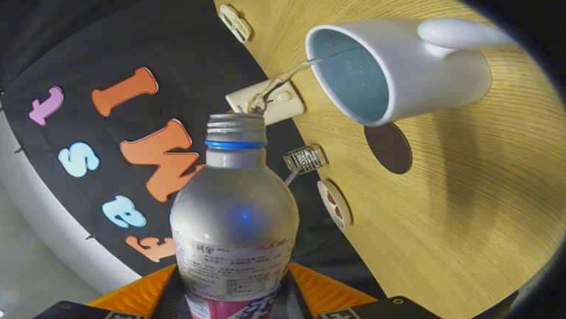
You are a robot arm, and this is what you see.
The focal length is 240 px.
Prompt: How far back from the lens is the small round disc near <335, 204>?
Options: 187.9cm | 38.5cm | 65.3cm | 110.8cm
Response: 65.3cm

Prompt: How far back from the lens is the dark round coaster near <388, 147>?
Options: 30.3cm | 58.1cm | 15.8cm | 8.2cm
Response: 30.3cm

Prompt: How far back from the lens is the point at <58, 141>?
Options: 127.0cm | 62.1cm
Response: 62.1cm

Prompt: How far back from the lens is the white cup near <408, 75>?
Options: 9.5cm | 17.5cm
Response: 9.5cm

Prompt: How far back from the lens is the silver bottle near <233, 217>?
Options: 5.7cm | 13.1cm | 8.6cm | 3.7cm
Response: 8.6cm

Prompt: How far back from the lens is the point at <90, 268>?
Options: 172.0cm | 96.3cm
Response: 96.3cm

